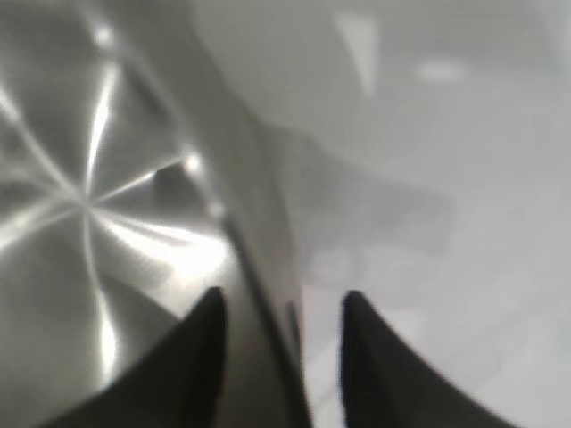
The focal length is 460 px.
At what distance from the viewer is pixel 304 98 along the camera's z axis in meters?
0.174

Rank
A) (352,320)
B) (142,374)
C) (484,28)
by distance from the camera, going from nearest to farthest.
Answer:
(142,374) < (352,320) < (484,28)

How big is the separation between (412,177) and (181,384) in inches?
4.83

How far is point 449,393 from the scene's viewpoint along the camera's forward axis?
0.077 m

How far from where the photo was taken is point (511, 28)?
0.147m

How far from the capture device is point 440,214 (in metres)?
0.175

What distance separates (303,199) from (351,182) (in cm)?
2.1

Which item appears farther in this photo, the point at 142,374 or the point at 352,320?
the point at 352,320

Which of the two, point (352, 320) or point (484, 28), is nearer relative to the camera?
point (352, 320)

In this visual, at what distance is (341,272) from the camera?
0.645 feet

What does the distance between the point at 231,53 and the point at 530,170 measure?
0.383 ft

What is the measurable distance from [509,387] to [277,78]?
159 millimetres

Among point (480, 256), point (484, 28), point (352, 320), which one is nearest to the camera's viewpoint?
point (352, 320)

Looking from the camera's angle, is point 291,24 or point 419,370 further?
point 291,24

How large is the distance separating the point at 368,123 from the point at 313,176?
0.101 ft

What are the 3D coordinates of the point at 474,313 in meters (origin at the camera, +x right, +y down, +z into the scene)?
(0.075, 0.044, 0.186)

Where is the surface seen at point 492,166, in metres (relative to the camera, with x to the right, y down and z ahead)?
(0.072, -0.013, 0.164)

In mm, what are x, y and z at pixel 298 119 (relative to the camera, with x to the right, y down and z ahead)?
(4, -33, 178)

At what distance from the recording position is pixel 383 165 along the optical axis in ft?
0.573

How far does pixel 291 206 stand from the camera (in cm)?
19.2

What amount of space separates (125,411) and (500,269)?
15.1 centimetres

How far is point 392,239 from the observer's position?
0.184 metres

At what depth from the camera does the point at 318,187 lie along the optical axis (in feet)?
0.609
